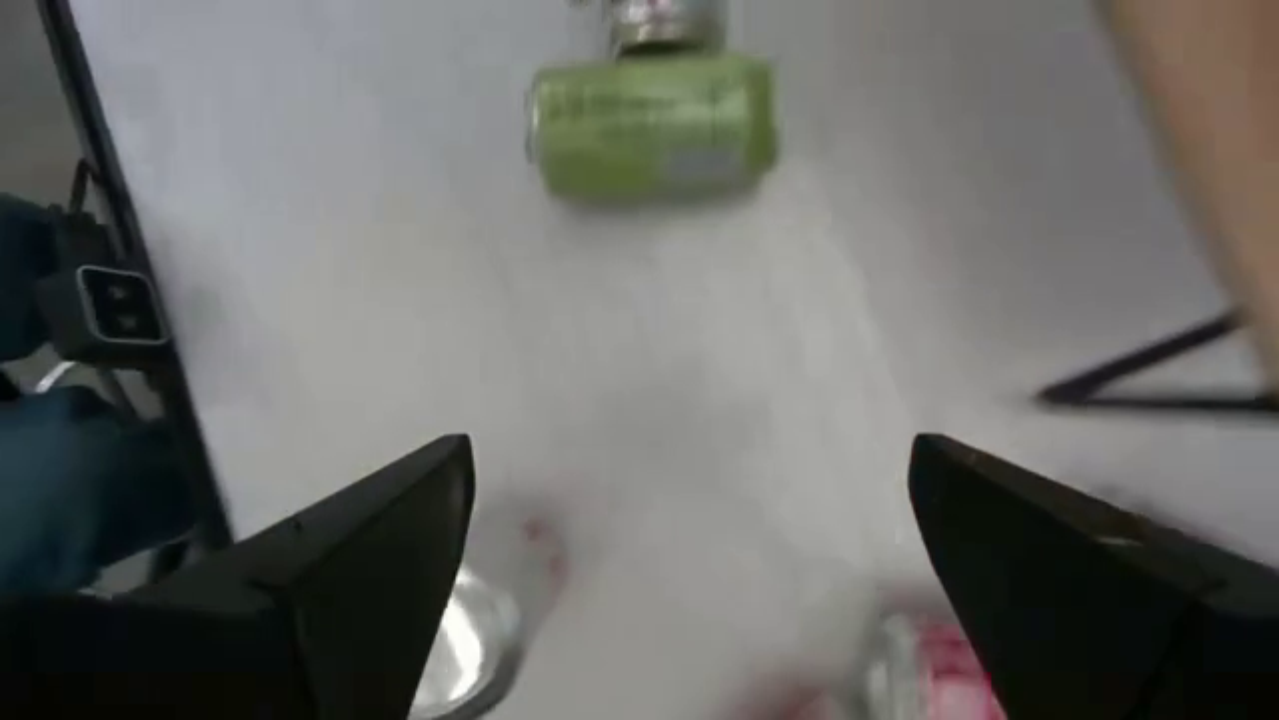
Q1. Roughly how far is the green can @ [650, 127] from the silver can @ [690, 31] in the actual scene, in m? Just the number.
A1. 0.053

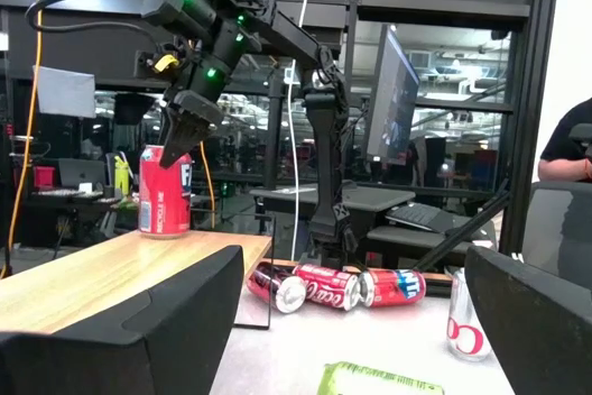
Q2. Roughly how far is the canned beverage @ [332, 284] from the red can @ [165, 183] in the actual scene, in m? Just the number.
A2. 0.331

